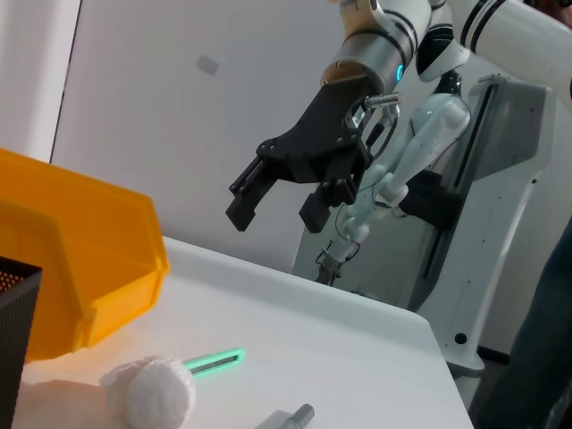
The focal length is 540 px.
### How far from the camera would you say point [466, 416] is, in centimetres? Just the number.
52.0

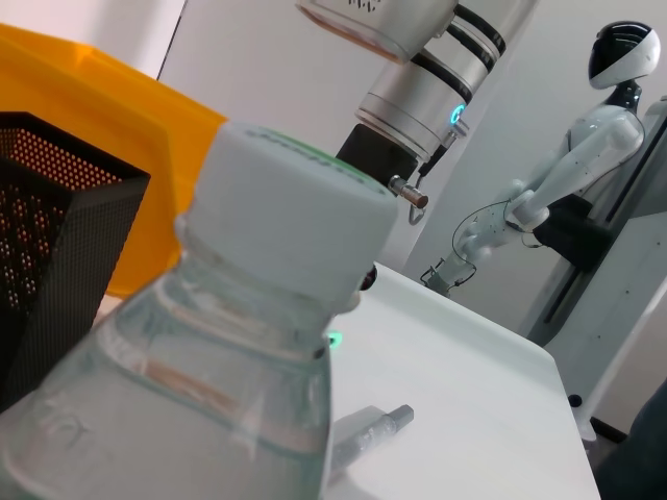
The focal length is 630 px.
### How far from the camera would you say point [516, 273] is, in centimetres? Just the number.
239.1

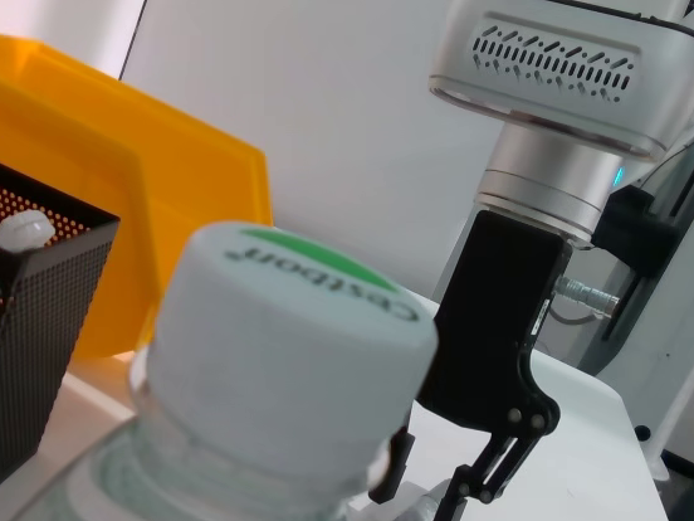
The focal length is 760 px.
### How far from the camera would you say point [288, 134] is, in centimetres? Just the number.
81.1

